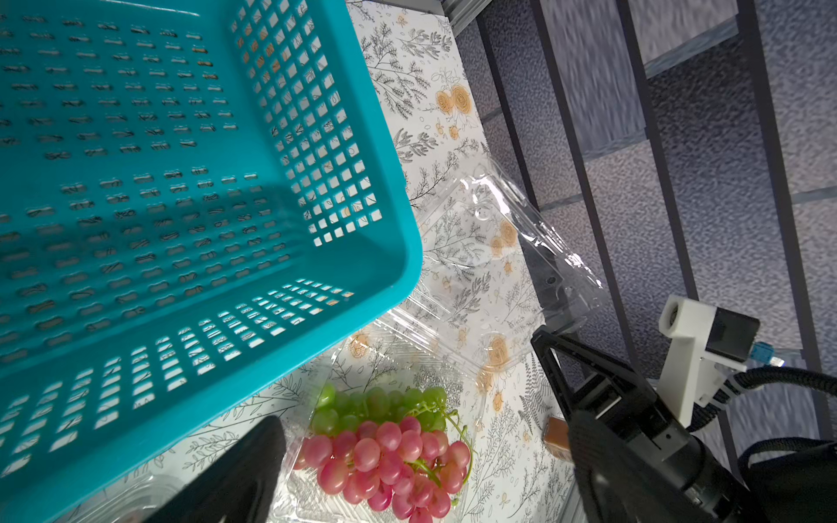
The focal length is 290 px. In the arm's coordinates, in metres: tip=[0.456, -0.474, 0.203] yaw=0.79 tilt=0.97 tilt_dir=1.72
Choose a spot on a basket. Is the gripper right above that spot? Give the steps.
Basket: at (398, 253)
Going straight down, the gripper lands at: (271, 379)
Gap right in the picture ≈ 0.041 m
Gap up in the picture ≈ 0.077 m
Picture right, in the arm's axes = (cos(yaw), sin(yaw)) = (cos(0.79), sin(0.79)) = (0.704, 0.710)
Picture up, in the arm's axes = (-sin(yaw), cos(yaw)) = (-0.710, 0.704)
Move = gap right · picture right + gap up · picture up = 0.041 · (0.704, 0.710) + 0.077 · (-0.710, 0.704) = (-0.026, 0.083) m
New position = tip + move = (0.456, -0.474) + (-0.026, 0.083) = (0.430, -0.391) m
Distance to move = √((-0.026)² + 0.083²) = 0.087 m
Lined up (within 0.02 m)? 0.087 ≥ 0.02, so no
